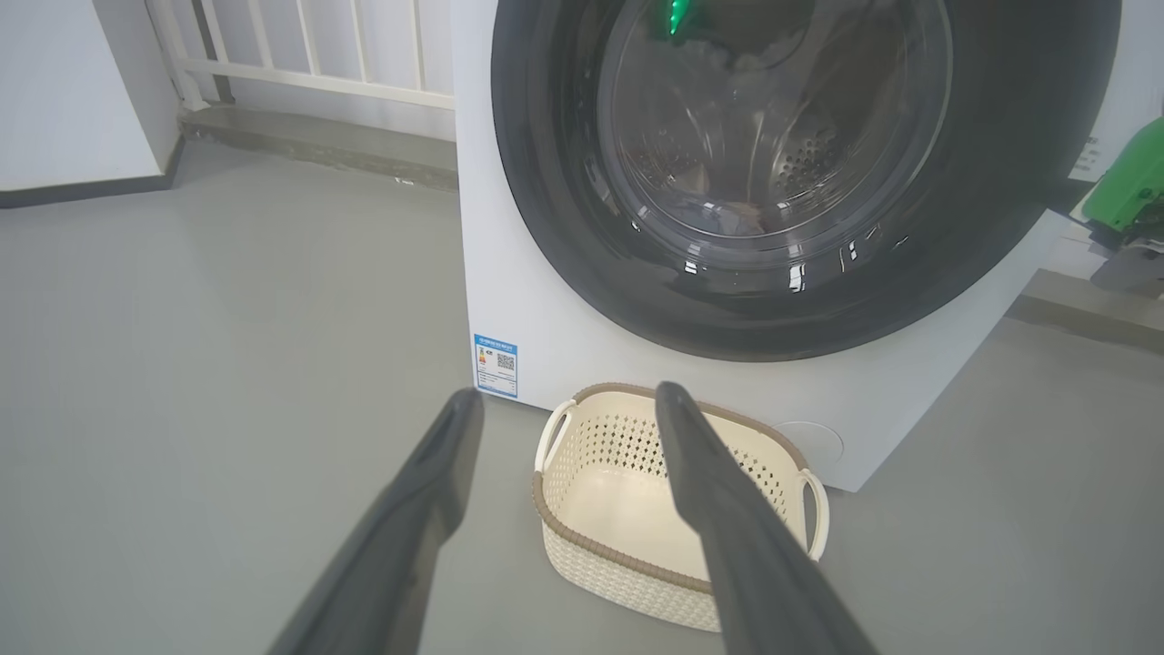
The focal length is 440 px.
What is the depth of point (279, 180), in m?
1.39
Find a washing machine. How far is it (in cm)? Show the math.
Position in the image: (766, 171)
Edges: (464, 245), (1051, 245)
Apparent span = 1051 - 464 = 587 px
True span ≈ 60.4 cm
Depth = focal length * true span / apparent span = 440 * 60.4 / 587 = 45.3 cm
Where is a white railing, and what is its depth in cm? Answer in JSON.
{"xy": [187, 65], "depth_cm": 143.3}
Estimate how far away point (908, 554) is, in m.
0.59
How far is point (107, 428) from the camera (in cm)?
61.4
